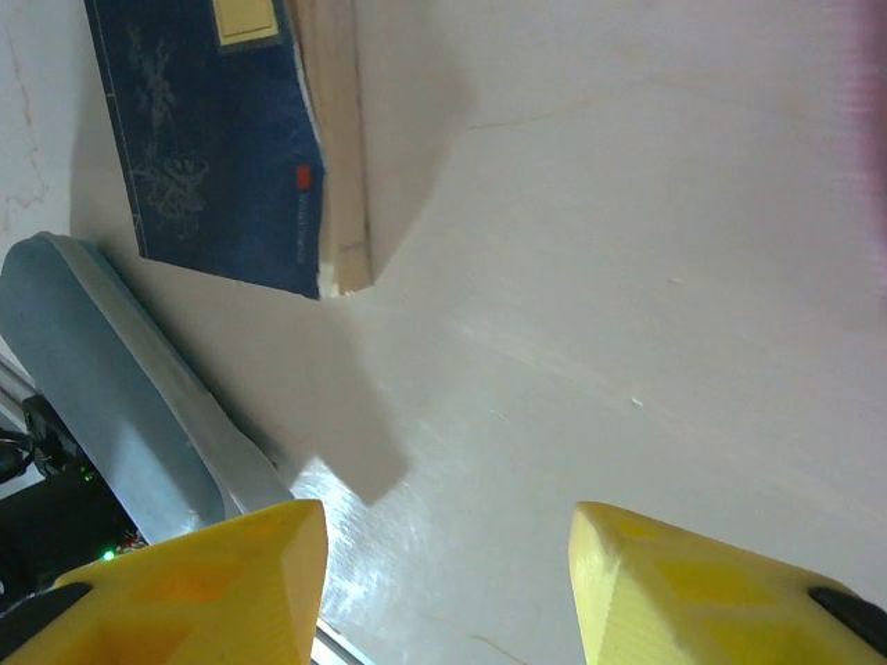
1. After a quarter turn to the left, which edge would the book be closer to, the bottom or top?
bottom
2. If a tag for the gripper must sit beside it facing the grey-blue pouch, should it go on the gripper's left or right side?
left
